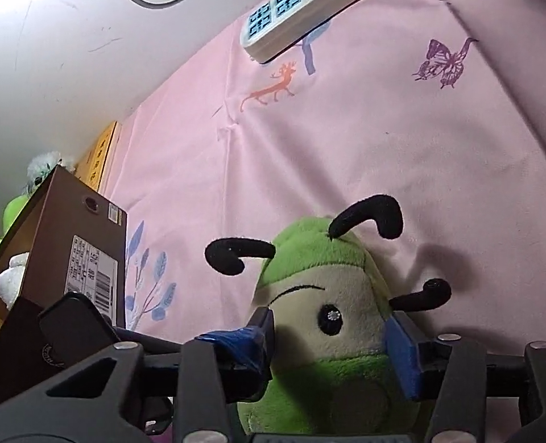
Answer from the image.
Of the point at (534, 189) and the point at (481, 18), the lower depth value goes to the point at (534, 189).
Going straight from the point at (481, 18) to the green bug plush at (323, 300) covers 0.256 metres.
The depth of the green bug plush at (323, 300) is 0.171 metres.
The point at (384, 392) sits 0.147 metres from the camera.
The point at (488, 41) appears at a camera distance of 0.257 metres.
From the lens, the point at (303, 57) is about 0.425 metres away.
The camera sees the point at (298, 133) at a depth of 0.352 metres.
